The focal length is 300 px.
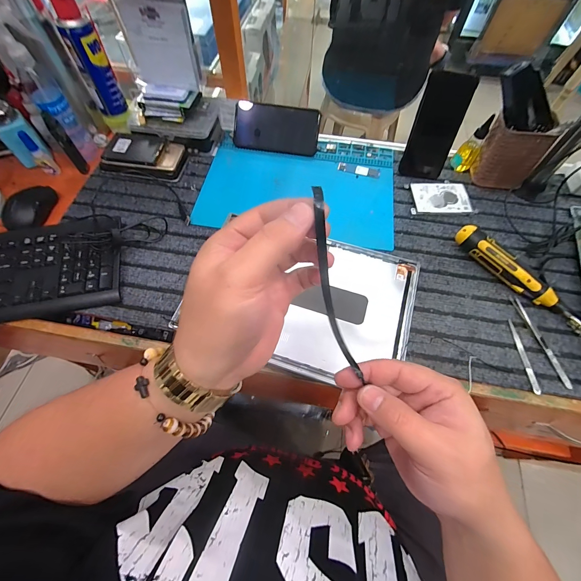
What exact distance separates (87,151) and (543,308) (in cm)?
81.8

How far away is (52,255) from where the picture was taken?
0.454 meters

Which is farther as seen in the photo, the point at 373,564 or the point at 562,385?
the point at 562,385

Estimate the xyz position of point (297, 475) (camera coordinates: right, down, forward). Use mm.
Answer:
(9, 249, 397)

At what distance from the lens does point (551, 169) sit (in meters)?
0.521

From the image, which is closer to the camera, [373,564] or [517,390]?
[373,564]

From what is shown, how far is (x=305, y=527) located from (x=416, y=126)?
0.602 metres

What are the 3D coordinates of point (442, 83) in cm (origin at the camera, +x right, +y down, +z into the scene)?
(23.6, -32.2, 47.2)

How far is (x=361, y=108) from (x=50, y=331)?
4.239 feet

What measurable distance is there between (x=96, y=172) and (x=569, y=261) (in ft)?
2.758

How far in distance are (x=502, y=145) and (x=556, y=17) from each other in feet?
6.819

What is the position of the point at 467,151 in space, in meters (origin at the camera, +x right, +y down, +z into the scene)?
(0.324, -0.255, 0.554)

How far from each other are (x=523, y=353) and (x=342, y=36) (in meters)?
1.095

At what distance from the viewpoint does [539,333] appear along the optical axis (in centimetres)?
42.2

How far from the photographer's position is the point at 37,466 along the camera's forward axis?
231 millimetres

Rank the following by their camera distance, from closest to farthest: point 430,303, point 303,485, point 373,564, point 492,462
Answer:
point 492,462, point 373,564, point 303,485, point 430,303

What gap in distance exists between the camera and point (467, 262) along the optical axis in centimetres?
47.9

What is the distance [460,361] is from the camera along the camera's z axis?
1.327 ft

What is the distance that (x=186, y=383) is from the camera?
0.191 meters

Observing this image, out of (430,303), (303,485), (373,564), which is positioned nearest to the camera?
(373,564)

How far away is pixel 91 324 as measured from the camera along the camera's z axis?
1.891 ft

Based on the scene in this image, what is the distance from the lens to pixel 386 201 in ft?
1.751
